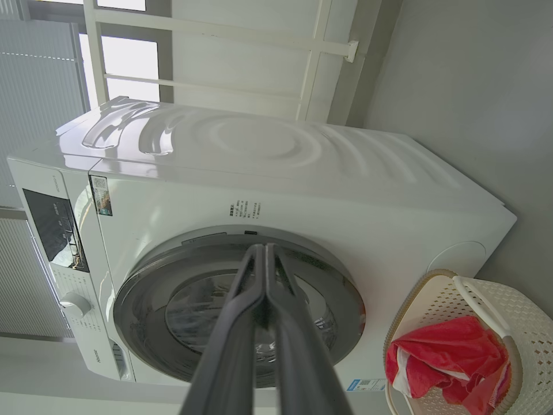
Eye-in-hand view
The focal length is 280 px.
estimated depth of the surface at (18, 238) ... 1669 mm.
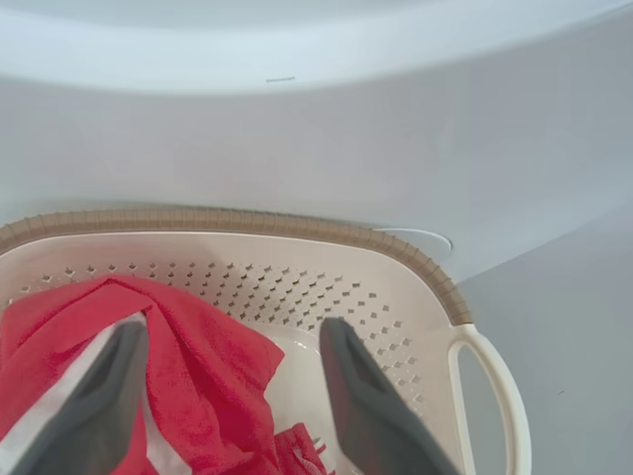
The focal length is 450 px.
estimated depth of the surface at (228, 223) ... 248 mm.
